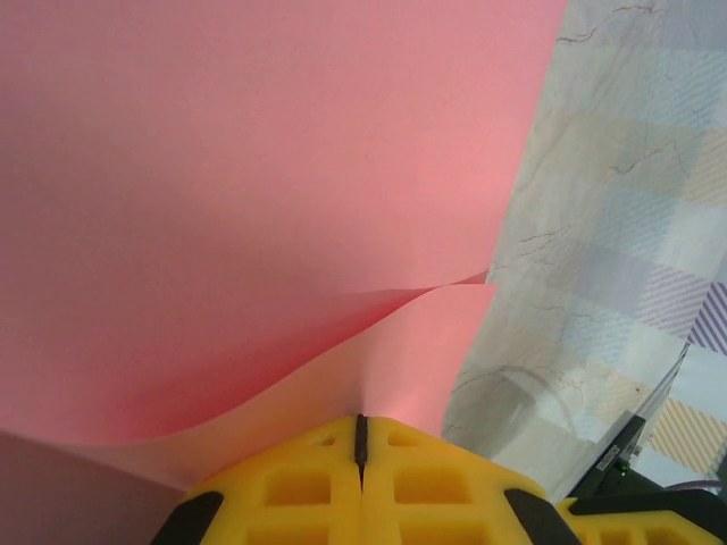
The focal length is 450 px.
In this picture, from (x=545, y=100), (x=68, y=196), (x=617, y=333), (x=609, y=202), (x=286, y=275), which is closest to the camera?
(x=68, y=196)

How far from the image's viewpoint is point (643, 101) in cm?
14.6

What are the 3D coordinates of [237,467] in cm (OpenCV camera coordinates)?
(-1.9, 3.1, 7.0)

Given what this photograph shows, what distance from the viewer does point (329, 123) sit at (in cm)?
6.2

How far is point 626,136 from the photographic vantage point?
14.6cm

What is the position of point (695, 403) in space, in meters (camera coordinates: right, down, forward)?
(0.446, 0.171, 0.581)

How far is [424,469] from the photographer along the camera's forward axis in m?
0.071

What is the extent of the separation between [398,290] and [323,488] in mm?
38

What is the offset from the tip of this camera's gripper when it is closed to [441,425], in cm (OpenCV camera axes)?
(2.3, 0.7, 3.2)

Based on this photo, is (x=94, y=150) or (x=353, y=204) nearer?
(x=94, y=150)

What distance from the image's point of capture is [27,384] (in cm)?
4.7

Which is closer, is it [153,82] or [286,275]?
[153,82]

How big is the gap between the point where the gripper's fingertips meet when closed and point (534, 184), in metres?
0.075

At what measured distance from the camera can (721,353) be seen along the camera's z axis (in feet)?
1.812

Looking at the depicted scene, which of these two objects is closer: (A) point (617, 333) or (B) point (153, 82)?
(B) point (153, 82)

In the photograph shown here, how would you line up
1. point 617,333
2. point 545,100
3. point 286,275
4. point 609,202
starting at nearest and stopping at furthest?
1. point 286,275
2. point 545,100
3. point 609,202
4. point 617,333

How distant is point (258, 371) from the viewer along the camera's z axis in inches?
2.75

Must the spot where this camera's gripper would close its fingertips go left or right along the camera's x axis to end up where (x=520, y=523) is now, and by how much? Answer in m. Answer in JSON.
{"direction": "right", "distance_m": 0.020}

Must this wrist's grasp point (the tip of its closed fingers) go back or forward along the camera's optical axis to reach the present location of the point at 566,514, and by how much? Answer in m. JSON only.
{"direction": "forward", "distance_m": 0.035}

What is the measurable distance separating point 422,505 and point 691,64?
192 mm

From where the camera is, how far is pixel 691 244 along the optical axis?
12.29 inches

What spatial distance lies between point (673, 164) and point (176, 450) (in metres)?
0.229

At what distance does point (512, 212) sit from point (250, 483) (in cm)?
8.3

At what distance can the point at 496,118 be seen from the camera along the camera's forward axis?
90 millimetres

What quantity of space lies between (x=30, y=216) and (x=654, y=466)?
78.5 cm

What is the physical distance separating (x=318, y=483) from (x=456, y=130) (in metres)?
0.066

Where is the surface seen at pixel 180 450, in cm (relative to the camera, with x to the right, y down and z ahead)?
(-2.6, 2.6, 6.5)
